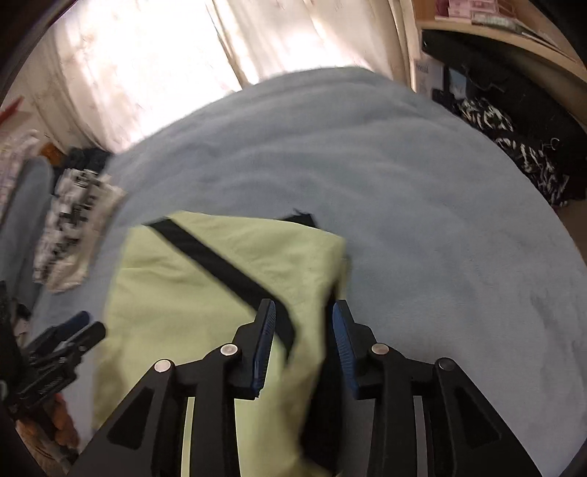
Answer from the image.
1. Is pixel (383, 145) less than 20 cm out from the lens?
No.
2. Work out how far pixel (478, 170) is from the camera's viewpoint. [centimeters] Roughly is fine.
24
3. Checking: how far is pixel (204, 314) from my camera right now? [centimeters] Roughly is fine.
19
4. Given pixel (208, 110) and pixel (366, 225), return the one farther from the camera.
pixel (208, 110)
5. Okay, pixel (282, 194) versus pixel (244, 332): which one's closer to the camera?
pixel (244, 332)
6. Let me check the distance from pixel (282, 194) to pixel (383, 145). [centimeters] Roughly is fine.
19
